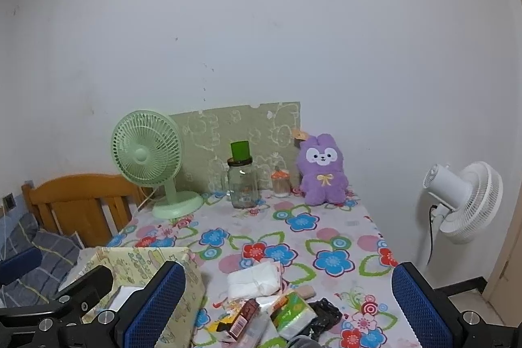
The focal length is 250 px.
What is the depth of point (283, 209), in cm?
68.3
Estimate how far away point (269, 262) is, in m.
0.424
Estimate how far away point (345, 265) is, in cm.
45.0
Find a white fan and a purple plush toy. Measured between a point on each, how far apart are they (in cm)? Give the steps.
White fan: pixel (468, 197), depth ≈ 62.9 cm
Purple plush toy: pixel (320, 162), depth ≈ 69.5 cm
Difference in the image plane ≈ 48.2 cm
Depth difference = 69.5 − 62.9 = 6.6 cm
Total distance = √(difference in the image plane² + depth difference²) = √(48.2² + 6.6²) = 48.6 cm
